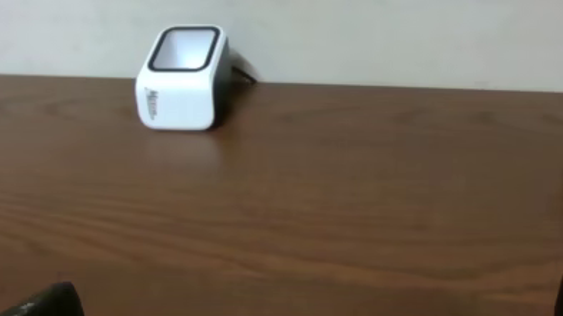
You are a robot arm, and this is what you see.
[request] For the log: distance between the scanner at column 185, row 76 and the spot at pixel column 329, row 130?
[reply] Around 0.166m.
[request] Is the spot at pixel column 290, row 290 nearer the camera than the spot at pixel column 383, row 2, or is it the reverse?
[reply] The spot at pixel column 290, row 290.
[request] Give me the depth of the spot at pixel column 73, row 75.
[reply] Around 0.693m.
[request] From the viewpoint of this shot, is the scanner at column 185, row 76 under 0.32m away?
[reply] Nope.
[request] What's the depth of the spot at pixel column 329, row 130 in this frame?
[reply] Around 0.513m.
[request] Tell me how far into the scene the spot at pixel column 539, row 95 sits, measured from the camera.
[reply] Around 0.553m.
